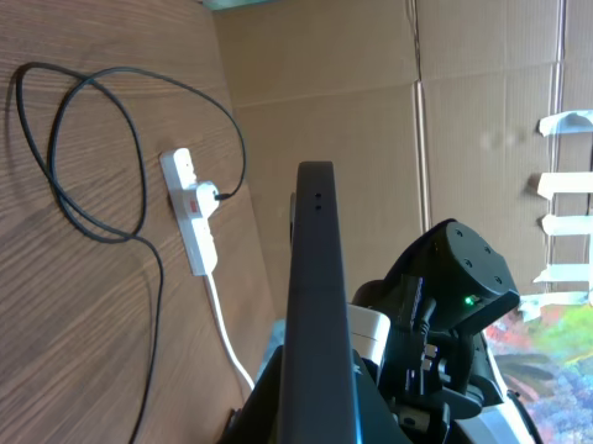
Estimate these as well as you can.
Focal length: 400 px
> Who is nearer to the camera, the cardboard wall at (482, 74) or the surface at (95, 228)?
the surface at (95, 228)
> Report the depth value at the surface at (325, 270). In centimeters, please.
about 9.2 centimeters
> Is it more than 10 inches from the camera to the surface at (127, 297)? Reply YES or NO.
YES
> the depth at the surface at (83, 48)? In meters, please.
about 0.473 meters
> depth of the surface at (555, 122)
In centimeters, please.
about 87.8 centimeters
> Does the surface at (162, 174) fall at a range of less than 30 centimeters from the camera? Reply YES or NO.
NO
